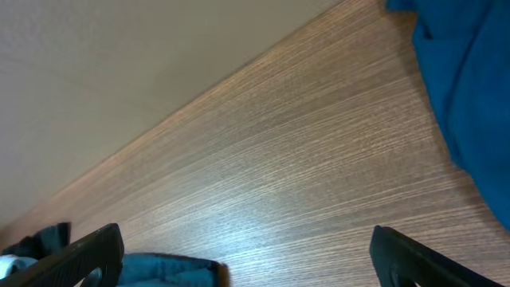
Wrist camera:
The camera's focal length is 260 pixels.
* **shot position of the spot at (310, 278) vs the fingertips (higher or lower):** lower
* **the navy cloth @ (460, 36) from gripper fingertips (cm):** 23.4
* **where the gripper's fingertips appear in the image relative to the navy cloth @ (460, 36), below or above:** below
